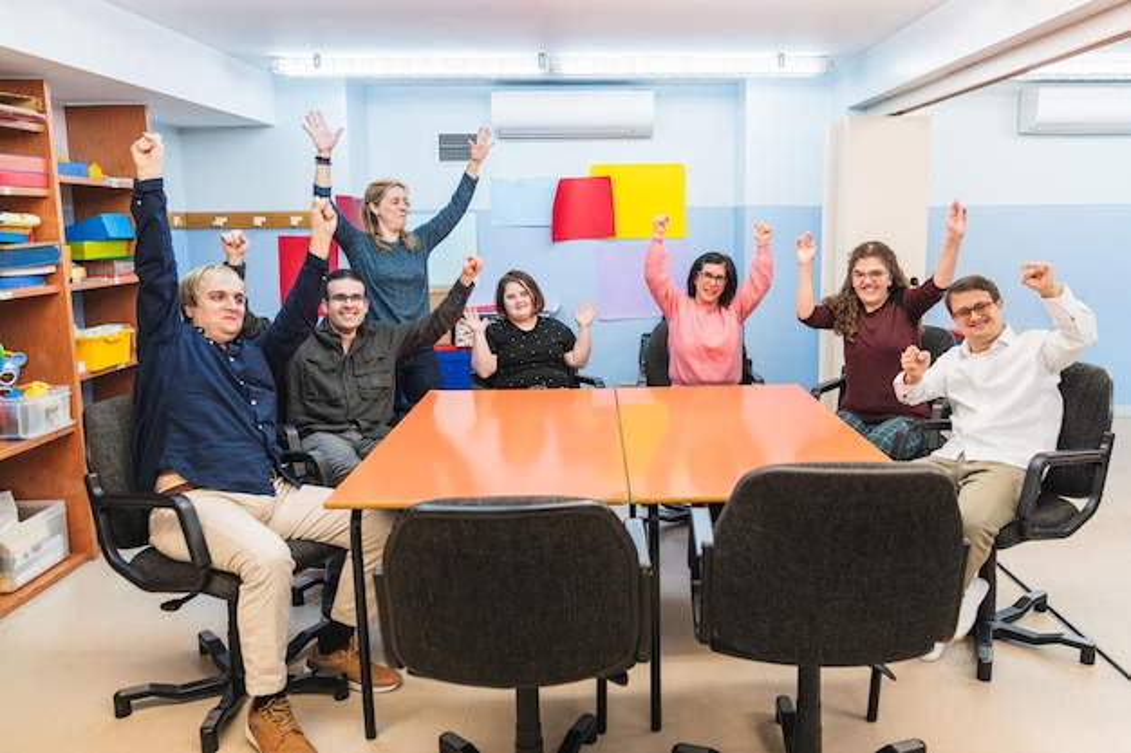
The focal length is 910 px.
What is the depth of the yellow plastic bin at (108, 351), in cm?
418.9
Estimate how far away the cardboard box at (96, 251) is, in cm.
423.4
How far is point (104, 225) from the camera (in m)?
4.238
